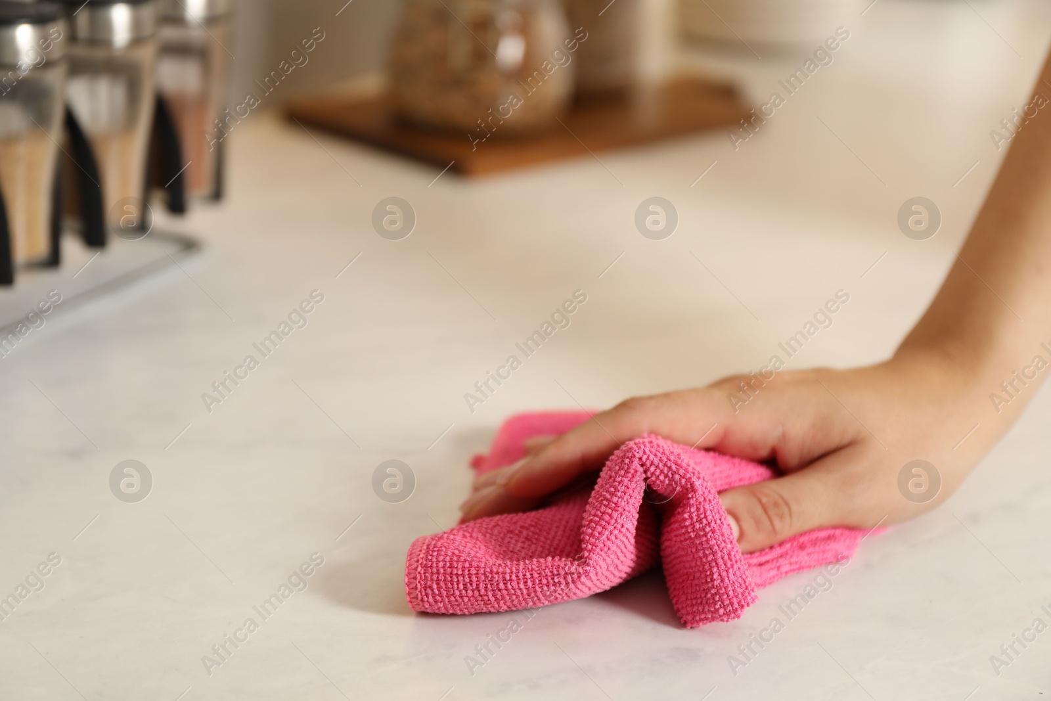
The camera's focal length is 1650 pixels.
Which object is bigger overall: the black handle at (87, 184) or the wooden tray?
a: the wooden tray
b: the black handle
a
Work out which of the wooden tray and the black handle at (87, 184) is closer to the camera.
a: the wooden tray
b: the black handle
b
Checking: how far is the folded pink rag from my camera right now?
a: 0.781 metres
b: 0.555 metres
b
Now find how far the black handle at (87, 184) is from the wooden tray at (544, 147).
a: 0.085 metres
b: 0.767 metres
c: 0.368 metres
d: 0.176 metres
c
